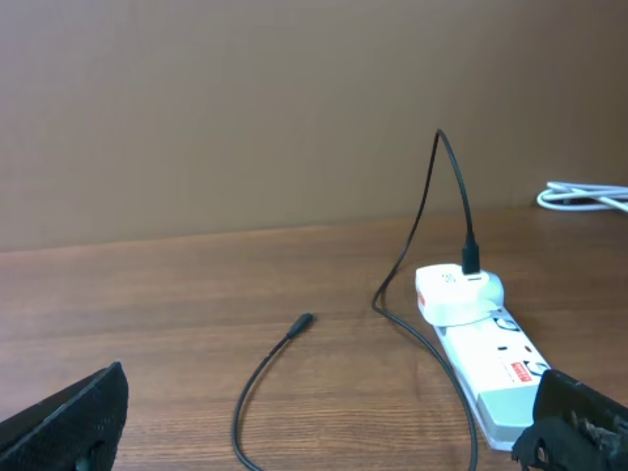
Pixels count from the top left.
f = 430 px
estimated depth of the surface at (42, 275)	57 centimetres
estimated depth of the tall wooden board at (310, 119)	57 centimetres
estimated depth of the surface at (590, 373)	32 centimetres
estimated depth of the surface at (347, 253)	54 centimetres
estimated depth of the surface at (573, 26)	51 centimetres
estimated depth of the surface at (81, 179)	61 centimetres
